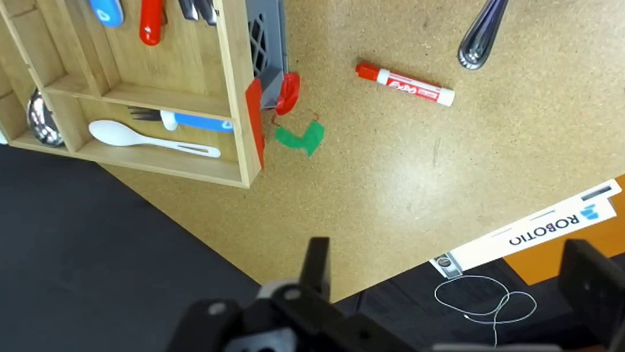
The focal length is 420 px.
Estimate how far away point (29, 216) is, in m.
0.644
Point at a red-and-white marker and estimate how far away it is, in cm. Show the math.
Pixel: (442, 95)
Endpoints: (356, 67), (453, 99)
Size in pixels = sqrt((453 - 356)**2 + (99 - 67)**2) = 102 px
Real size ~ 12.4 cm
Distance from the camera = focal length * real size / size in pixels = 420 * 12.4 / 102 = 51.1 cm
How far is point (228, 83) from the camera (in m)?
0.392
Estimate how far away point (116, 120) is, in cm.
48.4
